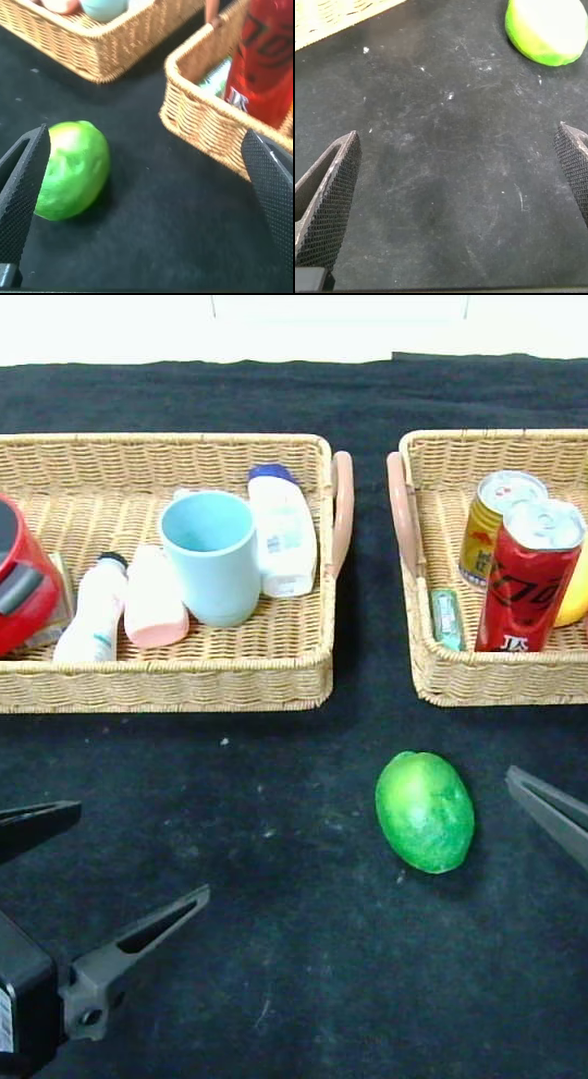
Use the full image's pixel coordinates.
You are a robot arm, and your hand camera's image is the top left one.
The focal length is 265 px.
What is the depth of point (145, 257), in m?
0.21
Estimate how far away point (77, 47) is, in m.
0.29
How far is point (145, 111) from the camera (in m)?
0.29
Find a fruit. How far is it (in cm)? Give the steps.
Location: (72, 171)
Opposite edges: (66, 218), (84, 121)
Size in the image = √((84 − 66)² + (218 − 121)²) = 99 px
Real size ≈ 7.9 cm
Distance = focal length × real size ÷ size in the image = 265 × 7.9 ÷ 99 = 21.1 cm
